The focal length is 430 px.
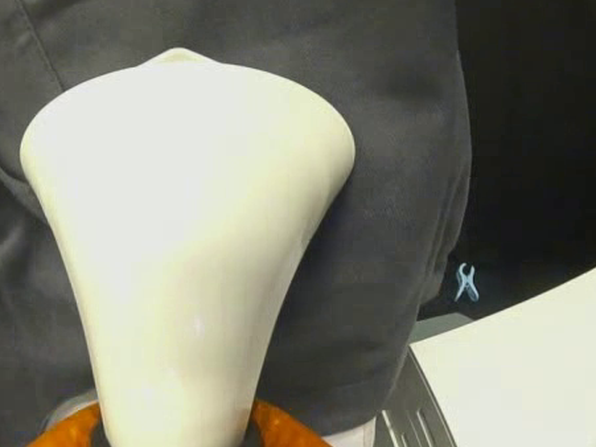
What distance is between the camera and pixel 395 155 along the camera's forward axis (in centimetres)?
17.0

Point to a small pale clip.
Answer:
[465,282]

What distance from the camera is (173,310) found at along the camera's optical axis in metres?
0.094

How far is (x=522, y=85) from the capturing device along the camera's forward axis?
861 mm

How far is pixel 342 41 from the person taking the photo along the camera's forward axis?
15.1cm

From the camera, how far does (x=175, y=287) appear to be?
9.5 cm

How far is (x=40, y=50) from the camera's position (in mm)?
125

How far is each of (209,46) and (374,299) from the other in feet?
0.458

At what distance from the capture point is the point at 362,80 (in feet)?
0.519

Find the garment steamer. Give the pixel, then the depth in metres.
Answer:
(183, 262), 0.096 metres

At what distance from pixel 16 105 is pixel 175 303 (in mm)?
111

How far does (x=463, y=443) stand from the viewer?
1.414 feet

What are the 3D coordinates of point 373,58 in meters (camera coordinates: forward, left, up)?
(0.156, -0.034, 0.073)

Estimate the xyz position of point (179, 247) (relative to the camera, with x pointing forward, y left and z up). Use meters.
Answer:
(0.096, 0.027, -0.007)
